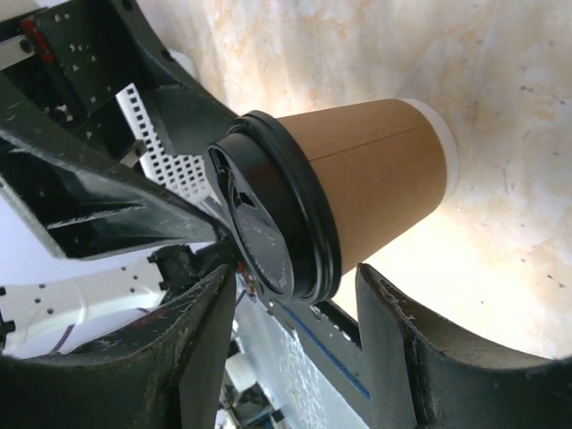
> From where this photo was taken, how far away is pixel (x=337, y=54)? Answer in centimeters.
Pixel (x=337, y=54) lies at roughly 23.8 cm from the camera.
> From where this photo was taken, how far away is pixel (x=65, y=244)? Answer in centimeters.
Pixel (x=65, y=244) lies at roughly 19.3 cm from the camera.
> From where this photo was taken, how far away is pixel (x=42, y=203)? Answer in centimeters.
Pixel (x=42, y=203) lies at roughly 18.1 cm from the camera.
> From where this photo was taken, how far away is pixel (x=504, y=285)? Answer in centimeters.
Pixel (x=504, y=285) lies at roughly 18.7 cm from the camera.
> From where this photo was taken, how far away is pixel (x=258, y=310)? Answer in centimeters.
Pixel (x=258, y=310) lies at roughly 70.7 cm from the camera.
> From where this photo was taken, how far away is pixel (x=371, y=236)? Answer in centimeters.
Pixel (x=371, y=236) lies at roughly 16.2 cm from the camera.
